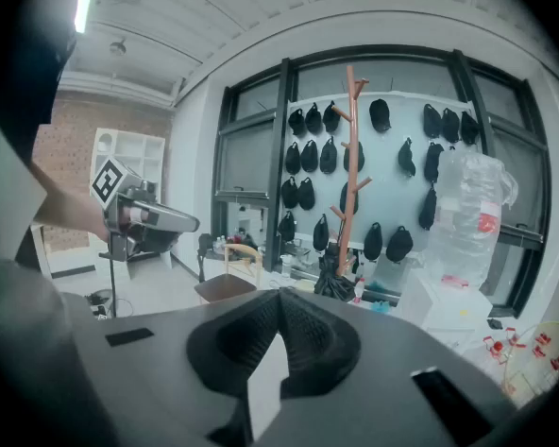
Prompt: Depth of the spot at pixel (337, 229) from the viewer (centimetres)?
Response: 107.4 centimeters.

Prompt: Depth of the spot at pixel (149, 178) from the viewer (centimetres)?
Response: 160.4 centimeters.

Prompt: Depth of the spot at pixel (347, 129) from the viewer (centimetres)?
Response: 92.9 centimeters.

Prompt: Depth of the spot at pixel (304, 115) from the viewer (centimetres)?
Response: 106.8 centimeters.

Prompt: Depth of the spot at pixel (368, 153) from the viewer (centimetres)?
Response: 88.1 centimeters.

